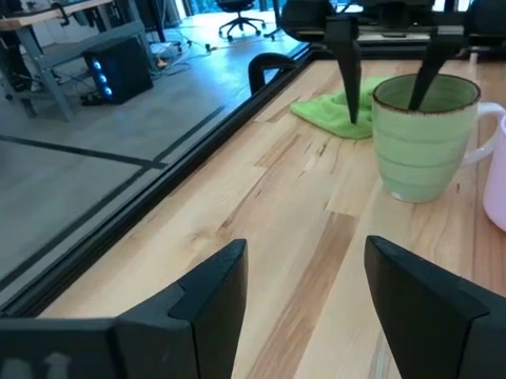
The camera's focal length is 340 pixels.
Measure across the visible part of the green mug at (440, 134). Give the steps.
Physical size ≈ 11.1 cm
Edges: (440, 75), (440, 194)
Size in the image = 194 - 75 = 119 px
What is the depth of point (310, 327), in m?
0.251
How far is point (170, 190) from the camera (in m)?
0.417
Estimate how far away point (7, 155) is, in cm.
266.8
